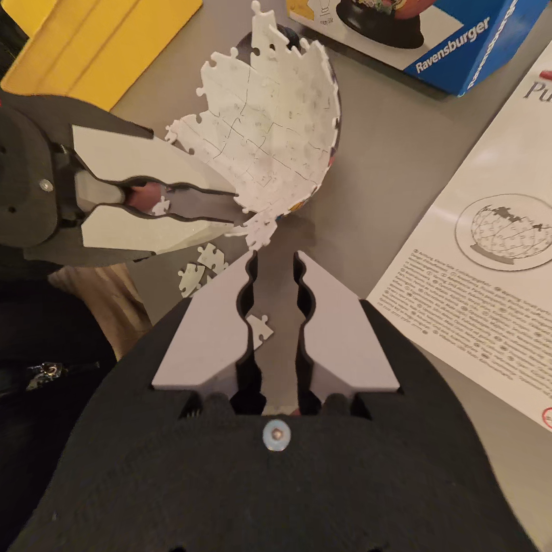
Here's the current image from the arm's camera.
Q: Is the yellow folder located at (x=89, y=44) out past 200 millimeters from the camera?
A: Yes.
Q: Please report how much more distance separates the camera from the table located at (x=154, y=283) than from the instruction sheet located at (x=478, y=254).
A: 125 millimeters.
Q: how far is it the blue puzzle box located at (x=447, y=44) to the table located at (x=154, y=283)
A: 317 millimeters.
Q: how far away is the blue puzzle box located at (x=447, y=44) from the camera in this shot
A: 142 millimeters.
